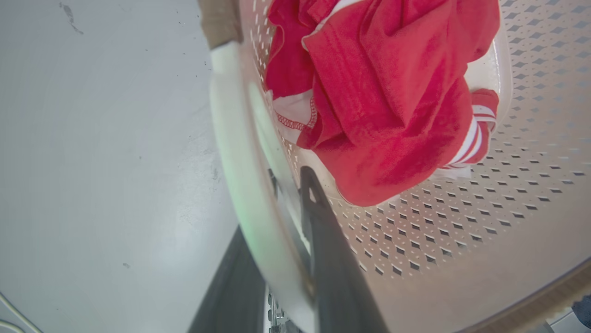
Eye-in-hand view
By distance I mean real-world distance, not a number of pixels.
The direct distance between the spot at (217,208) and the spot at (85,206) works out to 20.5 centimeters.
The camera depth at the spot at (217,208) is 36.1 centimeters.
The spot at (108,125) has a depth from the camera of 33.2 centimeters.
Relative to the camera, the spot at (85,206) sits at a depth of 34.1 centimeters.
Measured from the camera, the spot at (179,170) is 35.6 centimeters away.
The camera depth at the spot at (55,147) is 32.9 centimeters.
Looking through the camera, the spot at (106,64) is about 30.7 centimeters away.
